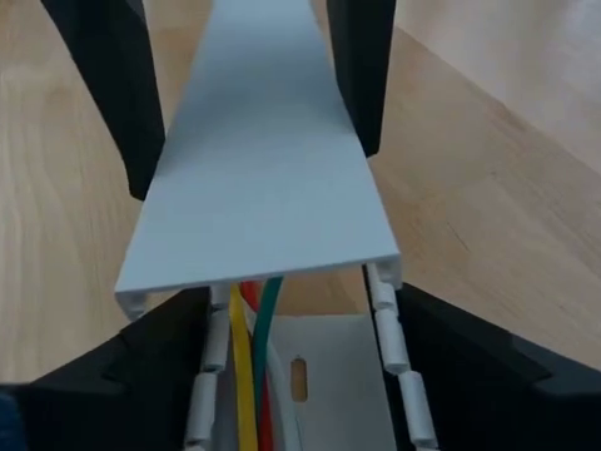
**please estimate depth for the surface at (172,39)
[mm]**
275mm

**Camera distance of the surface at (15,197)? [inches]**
7.0in

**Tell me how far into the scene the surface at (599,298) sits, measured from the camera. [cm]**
14.2cm

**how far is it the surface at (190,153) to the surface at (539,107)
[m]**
0.196m

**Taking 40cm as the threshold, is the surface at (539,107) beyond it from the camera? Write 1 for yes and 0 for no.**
0

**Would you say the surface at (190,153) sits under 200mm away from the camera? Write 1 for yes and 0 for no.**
1

